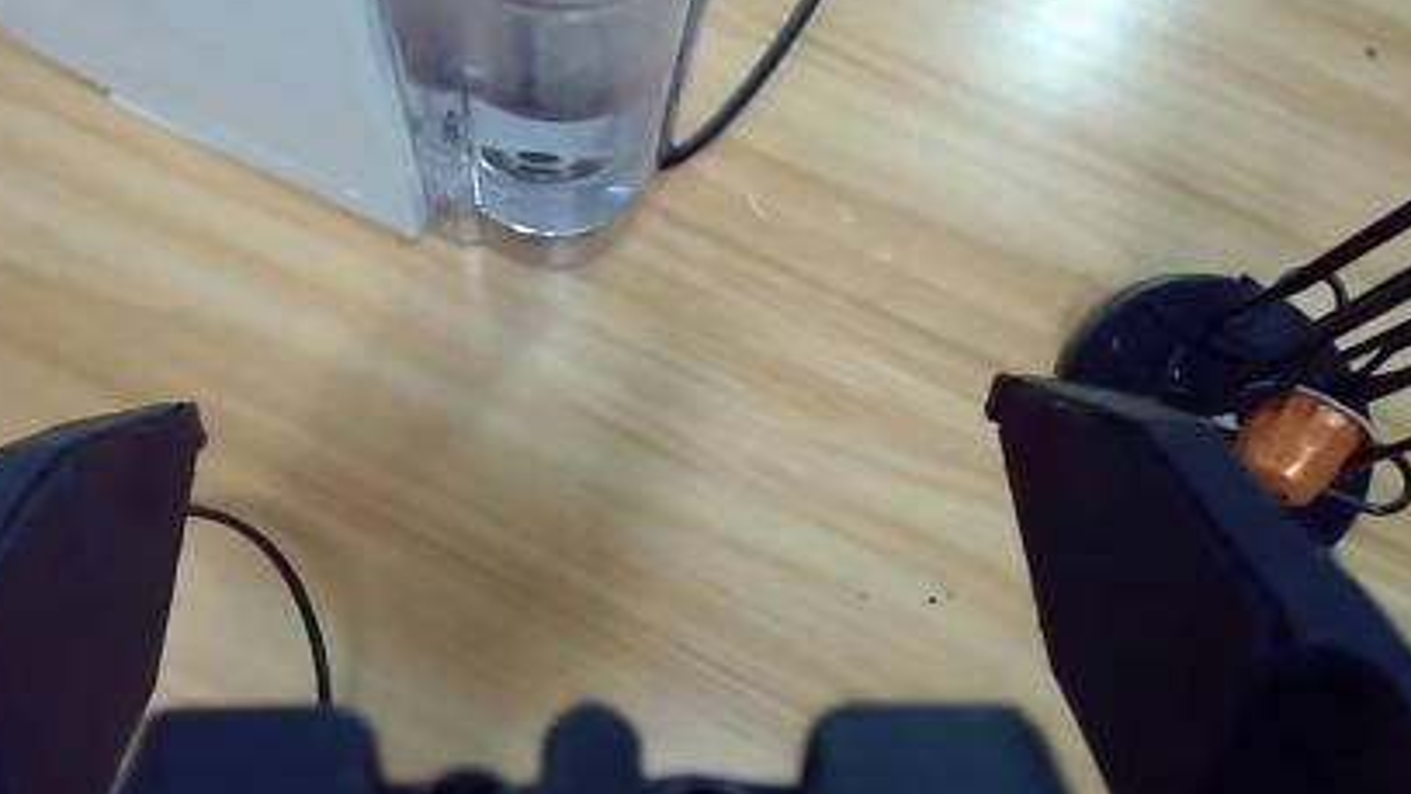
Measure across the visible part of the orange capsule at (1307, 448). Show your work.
Physical span ≈ 2.9 cm
Edge pixels: (1261, 402), (1337, 478)
Apparent span = sqrt((1337 - 1261)^2 + (478 - 402)^2) = 107 px
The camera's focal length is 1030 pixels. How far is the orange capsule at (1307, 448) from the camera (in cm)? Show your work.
Depth = focal length * physical span / apparent span = 1030 * 2.9 / 107 = 27.9 cm
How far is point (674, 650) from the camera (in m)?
0.337
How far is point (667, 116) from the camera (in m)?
0.331
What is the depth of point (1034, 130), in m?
0.391
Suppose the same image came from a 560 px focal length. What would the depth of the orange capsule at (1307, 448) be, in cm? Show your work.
Depth = focal length * physical span / apparent span = 560 * 2.9 / 107 = 15.2 cm
